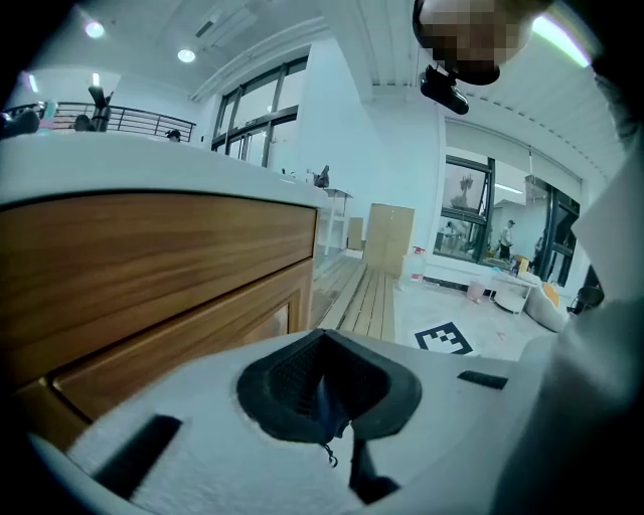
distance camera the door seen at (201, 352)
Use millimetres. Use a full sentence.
Looking through the camera, the door seen at (201, 352) is about 88 mm away.
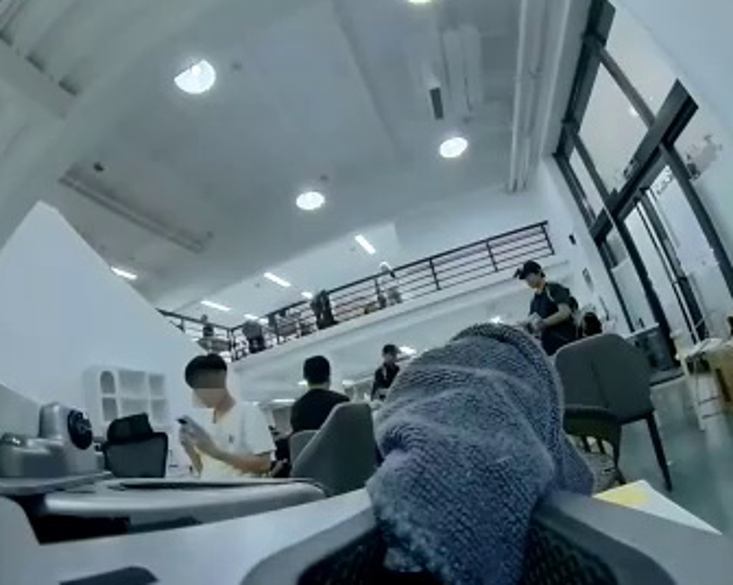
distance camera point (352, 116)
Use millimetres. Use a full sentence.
Looking through the camera, point (352, 116) is about 5196 mm away.
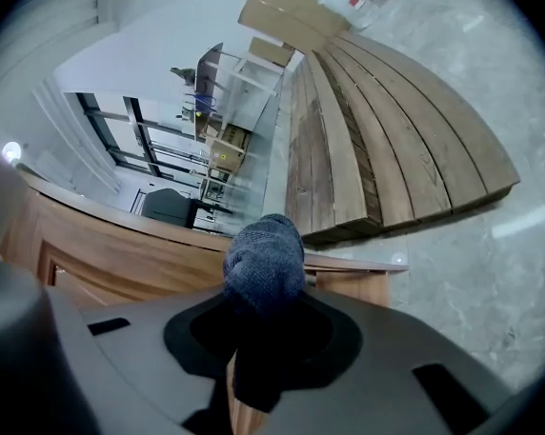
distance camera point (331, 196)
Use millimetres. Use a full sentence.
Looking through the camera, point (331, 196) is about 385 mm away.
